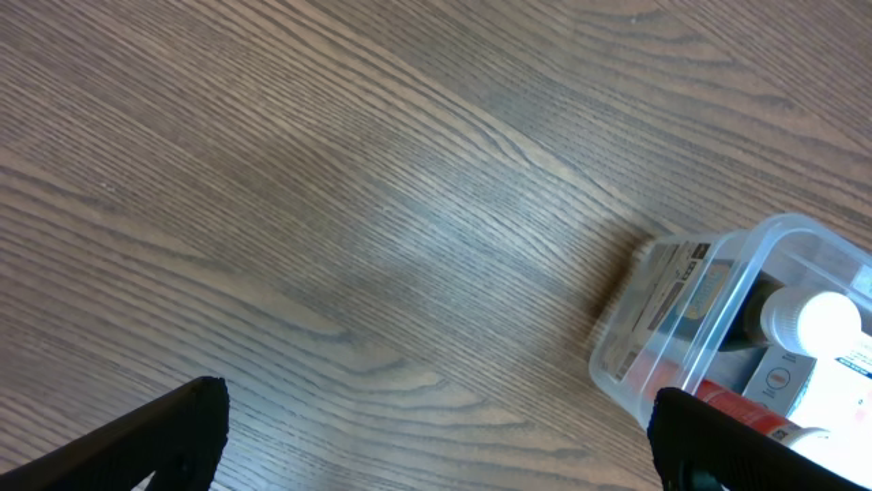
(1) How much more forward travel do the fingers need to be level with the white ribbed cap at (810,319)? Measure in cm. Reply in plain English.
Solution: Only counting the approach direction, the white ribbed cap at (810,319) is forward of the fingertip plane by 8.3 cm.
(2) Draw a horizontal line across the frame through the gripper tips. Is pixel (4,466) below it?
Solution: Yes.
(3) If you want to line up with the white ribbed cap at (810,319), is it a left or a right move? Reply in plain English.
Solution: The side of the gripper that the white ribbed cap at (810,319) is on is the right.
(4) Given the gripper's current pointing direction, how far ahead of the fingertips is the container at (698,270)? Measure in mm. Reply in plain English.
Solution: Moving straight along its axis, the tool tip reaches the level of the container at (698,270) after 129 mm.
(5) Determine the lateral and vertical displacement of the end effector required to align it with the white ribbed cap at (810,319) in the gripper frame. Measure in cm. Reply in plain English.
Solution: The in-plane displacement from the gripper axis to the white ribbed cap at (810,319) amounts to 15.9 cm right and 3.7 cm down.
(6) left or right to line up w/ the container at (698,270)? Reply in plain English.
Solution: The side of the gripper that the container at (698,270) is on is the right.
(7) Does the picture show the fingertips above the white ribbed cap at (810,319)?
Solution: No.
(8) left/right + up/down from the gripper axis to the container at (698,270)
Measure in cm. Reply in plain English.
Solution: Aligning the claw with the container at (698,270) in gripper coordinates takes 13.6 cm right and 3.9 cm down.
